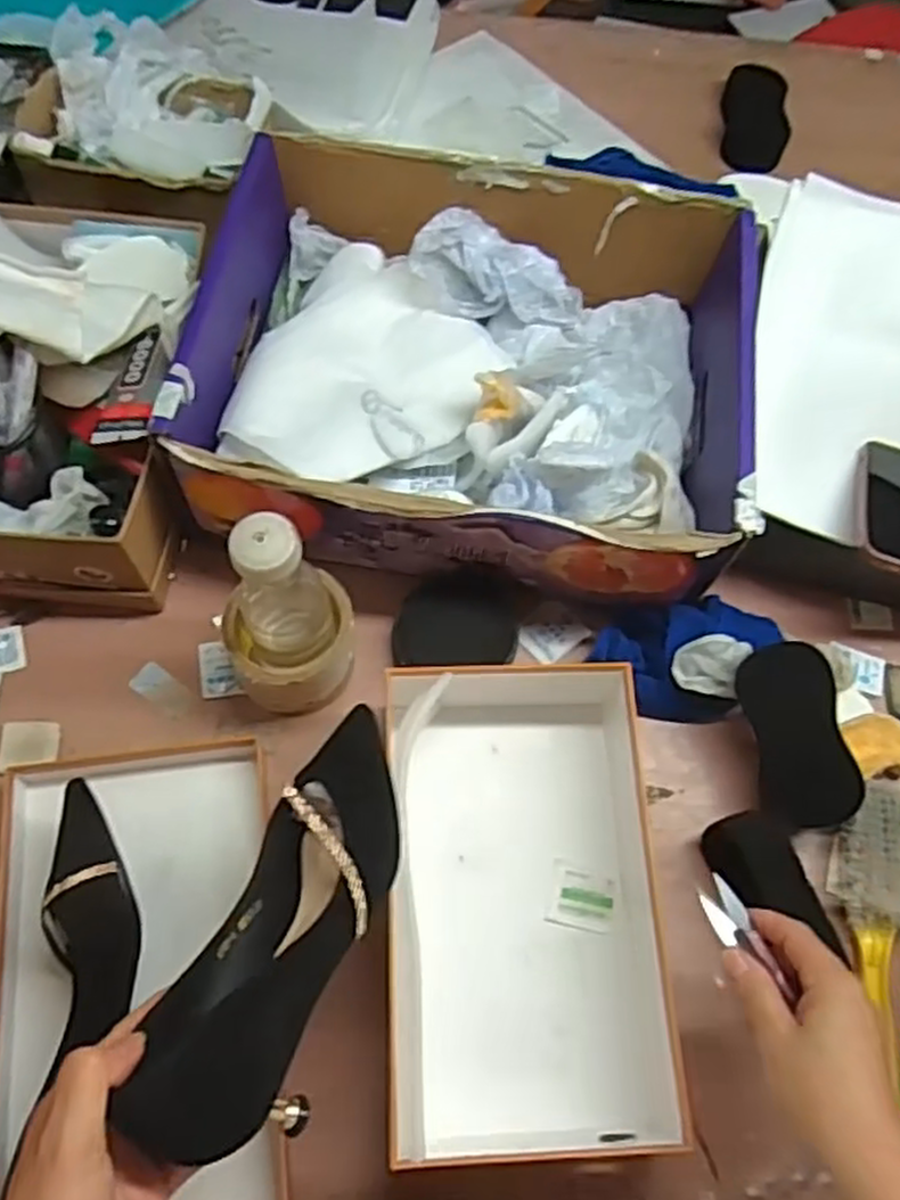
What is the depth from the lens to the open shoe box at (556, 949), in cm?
58.2
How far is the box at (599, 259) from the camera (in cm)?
68.5
